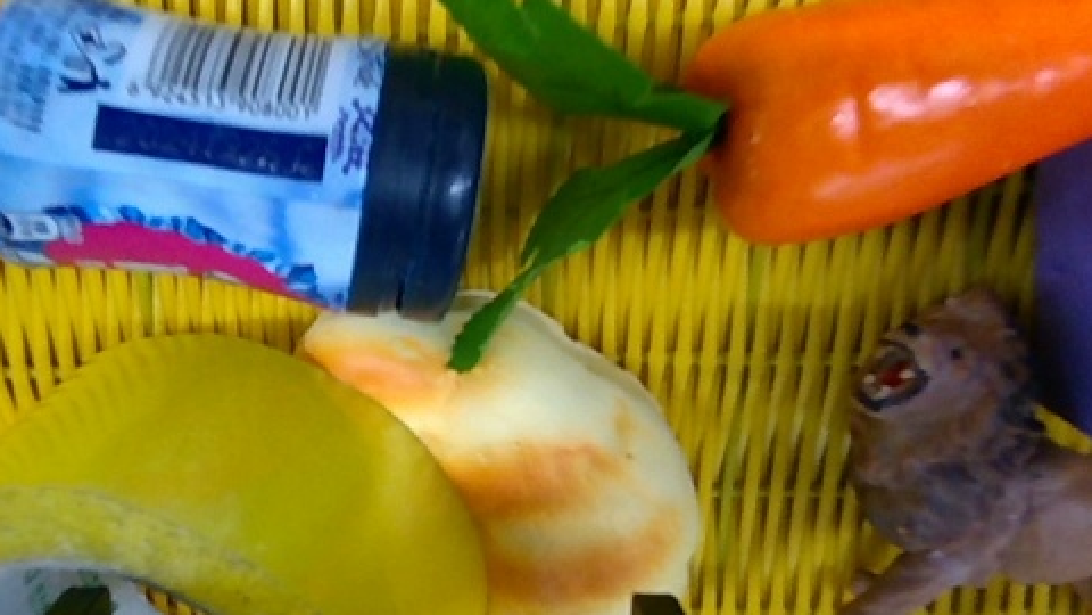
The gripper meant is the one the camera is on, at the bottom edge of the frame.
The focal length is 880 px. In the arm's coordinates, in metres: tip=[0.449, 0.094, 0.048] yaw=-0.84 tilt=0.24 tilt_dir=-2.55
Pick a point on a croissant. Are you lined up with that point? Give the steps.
Croissant: pixel (556, 518)
Going straight down, the gripper lands at: (379, 613)
Offset right in the image ≈ 0.033 m
Offset up in the image ≈ 0.014 m
Image right, in the arm's axes = (cos(yaw), sin(yaw)) = (cos(-0.84), sin(-0.84)) = (0.667, -0.745)
Image up, in the arm's axes = (-sin(yaw), cos(yaw)) = (0.745, 0.667)
Move = offset right × image right + offset up × image up = 0.033 × (0.667, -0.745) + 0.014 × (0.745, 0.667) = (0.032, -0.015) m
New position = tip + move = (0.449, 0.094) + (0.032, -0.015) = (0.481, 0.079) m
Distance to move = √(0.032² + (-0.015)²) = 0.035 m
Lined up (within 0.02 m)? 0.035 ≥ 0.02, so no
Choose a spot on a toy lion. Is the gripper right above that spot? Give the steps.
Toy lion: pixel (977, 472)
Going straight down, the gripper lands at: (379, 613)
Offset right in the image ≈ 0.115 m
Offset up in the image ≈ 0.020 m
Image right, in the arm's axes = (cos(yaw), sin(yaw)) = (cos(-0.84), sin(-0.84)) = (0.667, -0.745)
Image up, in the arm's axes = (-sin(yaw), cos(yaw)) = (0.745, 0.667)
Move = offset right × image right + offset up × image up = 0.115 × (0.667, -0.745) + 0.020 × (0.745, 0.667) = (0.092, -0.072) m
New position = tip + move = (0.449, 0.094) + (0.092, -0.072) = (0.541, 0.022) m
Distance to move = √(0.092² + (-0.072)²) = 0.117 m
Lined up (within 0.02 m)? 0.117 ≥ 0.02, so no
